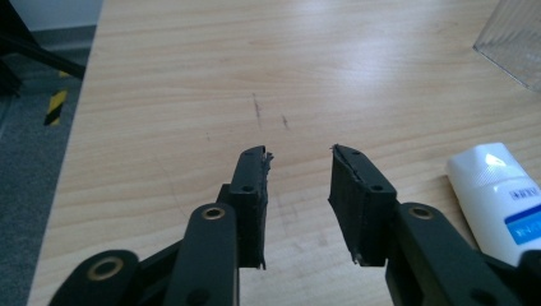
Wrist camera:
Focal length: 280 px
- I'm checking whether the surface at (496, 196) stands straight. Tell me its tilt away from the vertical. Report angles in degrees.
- 49°
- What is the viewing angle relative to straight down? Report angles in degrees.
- 36°
